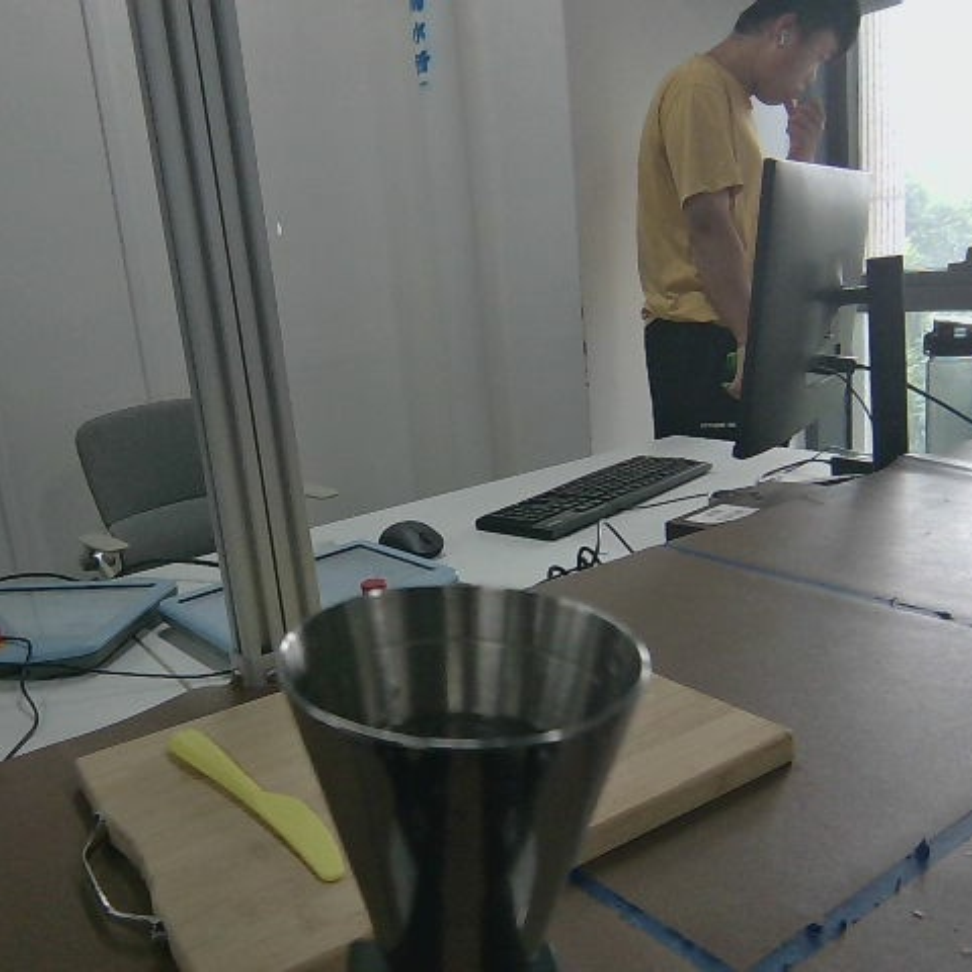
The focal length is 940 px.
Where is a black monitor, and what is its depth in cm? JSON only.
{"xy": [813, 233], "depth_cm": 107.8}
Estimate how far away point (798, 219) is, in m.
1.031
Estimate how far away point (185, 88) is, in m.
0.576
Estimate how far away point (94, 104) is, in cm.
237.7
